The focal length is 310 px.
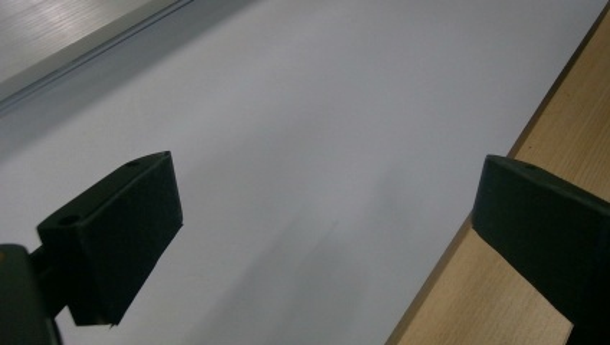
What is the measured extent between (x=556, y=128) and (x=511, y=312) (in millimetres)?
119

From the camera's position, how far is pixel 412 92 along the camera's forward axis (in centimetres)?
18.9

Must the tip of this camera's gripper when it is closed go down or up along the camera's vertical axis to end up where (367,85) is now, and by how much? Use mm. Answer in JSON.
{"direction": "up", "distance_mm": 56}

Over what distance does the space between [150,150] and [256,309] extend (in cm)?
10.5

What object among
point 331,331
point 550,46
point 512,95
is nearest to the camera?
point 331,331

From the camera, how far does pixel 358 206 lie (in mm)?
151

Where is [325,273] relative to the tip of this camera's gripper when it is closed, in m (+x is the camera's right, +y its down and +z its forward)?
(-0.001, 0.042, 0.023)

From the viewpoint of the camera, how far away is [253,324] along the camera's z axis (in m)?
0.124

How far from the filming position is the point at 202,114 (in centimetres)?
18.5

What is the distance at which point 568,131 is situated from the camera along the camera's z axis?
0.186 m

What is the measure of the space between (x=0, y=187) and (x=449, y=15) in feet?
0.985

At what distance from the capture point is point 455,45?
0.210 metres

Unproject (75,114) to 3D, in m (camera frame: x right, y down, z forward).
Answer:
(-0.140, -0.036, 0.189)

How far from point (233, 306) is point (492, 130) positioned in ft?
0.529

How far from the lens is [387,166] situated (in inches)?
6.39

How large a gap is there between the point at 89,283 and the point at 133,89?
16.9 centimetres

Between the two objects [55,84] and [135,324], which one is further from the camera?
[55,84]

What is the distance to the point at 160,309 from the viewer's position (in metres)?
0.128

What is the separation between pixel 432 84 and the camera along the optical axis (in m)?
0.192

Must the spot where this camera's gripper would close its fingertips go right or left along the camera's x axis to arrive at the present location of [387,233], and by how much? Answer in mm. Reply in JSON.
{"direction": "right", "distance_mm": 28}

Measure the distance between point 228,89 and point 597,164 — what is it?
0.218 m

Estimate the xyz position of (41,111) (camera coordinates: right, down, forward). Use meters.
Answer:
(-0.163, -0.038, 0.191)

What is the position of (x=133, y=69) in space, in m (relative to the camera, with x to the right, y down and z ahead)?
(-0.115, -0.069, 0.208)

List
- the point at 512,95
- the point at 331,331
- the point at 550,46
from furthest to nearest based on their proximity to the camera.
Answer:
the point at 550,46 > the point at 512,95 > the point at 331,331

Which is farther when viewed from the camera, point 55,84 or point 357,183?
point 55,84

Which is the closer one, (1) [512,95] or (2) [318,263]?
(2) [318,263]

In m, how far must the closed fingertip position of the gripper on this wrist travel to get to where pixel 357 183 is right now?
0.049
